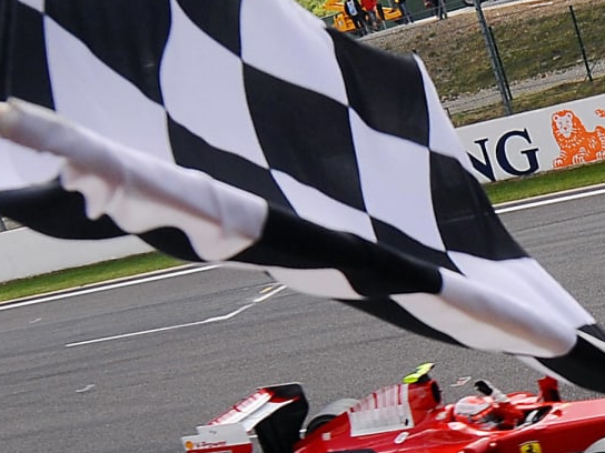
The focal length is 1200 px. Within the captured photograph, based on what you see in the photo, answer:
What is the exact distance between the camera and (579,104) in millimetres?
18249

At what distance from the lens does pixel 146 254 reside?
66.2 feet

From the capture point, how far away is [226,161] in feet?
11.4

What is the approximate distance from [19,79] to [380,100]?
1.40 meters

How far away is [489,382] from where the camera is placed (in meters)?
9.50

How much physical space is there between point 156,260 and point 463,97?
857 centimetres

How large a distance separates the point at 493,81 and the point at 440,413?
19.0 m

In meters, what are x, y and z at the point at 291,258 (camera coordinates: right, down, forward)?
(-0.03, 0.08, 2.96)

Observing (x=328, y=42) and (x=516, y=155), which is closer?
(x=328, y=42)

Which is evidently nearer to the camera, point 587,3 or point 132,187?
point 132,187

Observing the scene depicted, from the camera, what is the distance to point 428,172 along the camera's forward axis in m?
4.06

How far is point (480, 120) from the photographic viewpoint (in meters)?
20.6

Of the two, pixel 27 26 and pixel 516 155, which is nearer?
pixel 27 26

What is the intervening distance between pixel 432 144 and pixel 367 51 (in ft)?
1.24

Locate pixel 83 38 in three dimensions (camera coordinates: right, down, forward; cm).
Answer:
(-59, -51, 322)

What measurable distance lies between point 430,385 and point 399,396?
0.22 meters

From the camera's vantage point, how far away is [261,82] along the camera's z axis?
3.74 m

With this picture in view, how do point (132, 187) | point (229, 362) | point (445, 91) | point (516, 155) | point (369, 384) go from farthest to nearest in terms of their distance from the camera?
1. point (445, 91)
2. point (516, 155)
3. point (229, 362)
4. point (369, 384)
5. point (132, 187)

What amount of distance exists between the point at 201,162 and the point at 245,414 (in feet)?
14.9

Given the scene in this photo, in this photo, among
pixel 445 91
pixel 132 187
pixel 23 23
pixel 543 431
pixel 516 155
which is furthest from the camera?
pixel 445 91

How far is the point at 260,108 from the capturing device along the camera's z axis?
3697mm

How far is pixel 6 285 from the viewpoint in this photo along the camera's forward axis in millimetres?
21820

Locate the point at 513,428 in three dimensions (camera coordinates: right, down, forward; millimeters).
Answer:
(1183, 1153, 7065)
